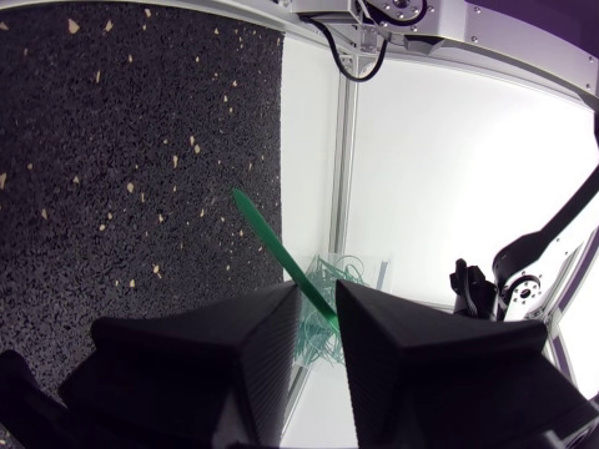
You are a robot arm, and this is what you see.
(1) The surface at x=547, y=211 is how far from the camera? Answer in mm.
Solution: 546
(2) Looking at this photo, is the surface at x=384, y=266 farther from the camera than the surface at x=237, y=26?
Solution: Yes
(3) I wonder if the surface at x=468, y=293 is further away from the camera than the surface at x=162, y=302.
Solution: Yes
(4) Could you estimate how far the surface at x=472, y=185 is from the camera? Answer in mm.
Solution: 606
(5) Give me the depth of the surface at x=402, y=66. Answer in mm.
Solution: 539
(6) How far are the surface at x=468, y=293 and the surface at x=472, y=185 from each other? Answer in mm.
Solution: 473
